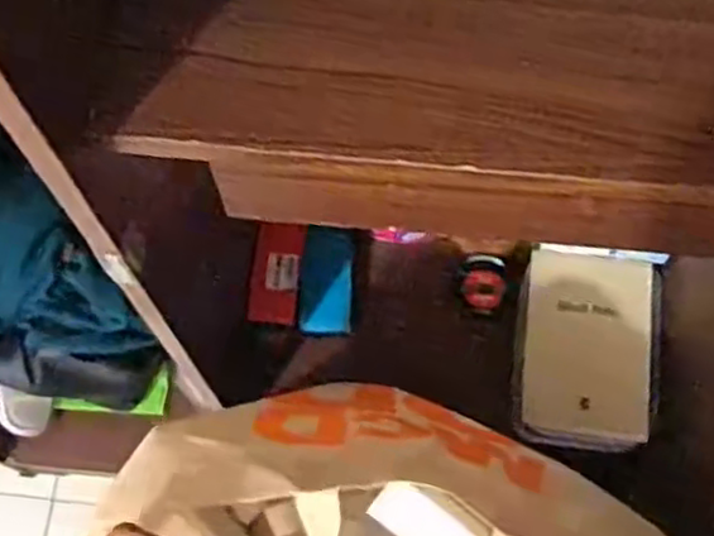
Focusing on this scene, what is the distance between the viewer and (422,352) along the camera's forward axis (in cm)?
78.3

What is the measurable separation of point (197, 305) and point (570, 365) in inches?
13.41

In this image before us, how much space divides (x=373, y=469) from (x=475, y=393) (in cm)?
32.1

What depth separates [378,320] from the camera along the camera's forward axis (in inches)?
31.12

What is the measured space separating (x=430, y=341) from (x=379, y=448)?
31.2cm

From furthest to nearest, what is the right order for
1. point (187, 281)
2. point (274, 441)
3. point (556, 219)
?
point (187, 281), point (274, 441), point (556, 219)

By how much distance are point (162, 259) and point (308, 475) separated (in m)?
0.35

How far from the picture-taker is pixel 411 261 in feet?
2.60

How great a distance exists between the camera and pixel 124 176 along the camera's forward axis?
27.99 inches

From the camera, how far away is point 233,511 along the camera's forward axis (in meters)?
0.63

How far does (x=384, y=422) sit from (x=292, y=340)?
0.29 m

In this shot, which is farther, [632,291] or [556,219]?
[632,291]

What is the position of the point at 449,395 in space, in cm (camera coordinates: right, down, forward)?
(8.9, 12.2, 77.1)

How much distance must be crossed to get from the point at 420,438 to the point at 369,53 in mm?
230

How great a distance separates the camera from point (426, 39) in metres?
0.39

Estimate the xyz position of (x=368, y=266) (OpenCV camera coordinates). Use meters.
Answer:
(0.012, 0.000, 0.795)

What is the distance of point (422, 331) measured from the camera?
78.6 cm

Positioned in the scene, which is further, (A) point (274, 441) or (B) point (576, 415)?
(B) point (576, 415)

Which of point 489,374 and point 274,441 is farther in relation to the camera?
point 489,374

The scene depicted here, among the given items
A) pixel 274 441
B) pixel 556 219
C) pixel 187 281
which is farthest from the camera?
pixel 187 281

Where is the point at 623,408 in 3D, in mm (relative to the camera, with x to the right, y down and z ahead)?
(223, 118, 673)

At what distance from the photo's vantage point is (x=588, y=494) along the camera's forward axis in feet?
1.67

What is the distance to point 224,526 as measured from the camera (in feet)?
2.05
